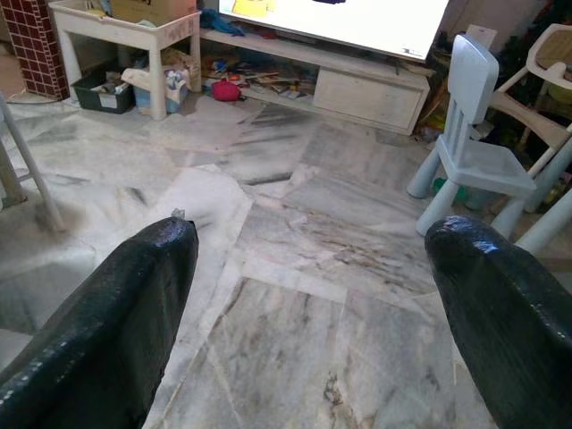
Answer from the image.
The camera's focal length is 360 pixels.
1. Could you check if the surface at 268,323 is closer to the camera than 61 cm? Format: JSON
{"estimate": false}
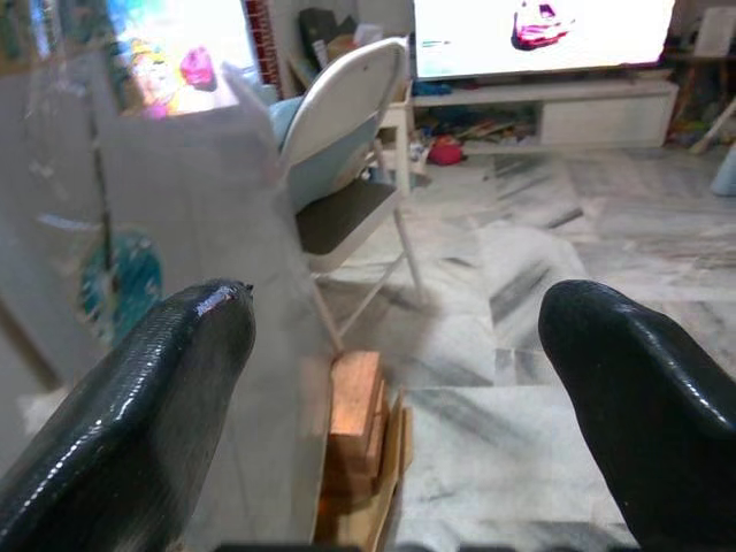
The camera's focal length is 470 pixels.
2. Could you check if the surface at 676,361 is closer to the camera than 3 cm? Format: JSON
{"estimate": false}
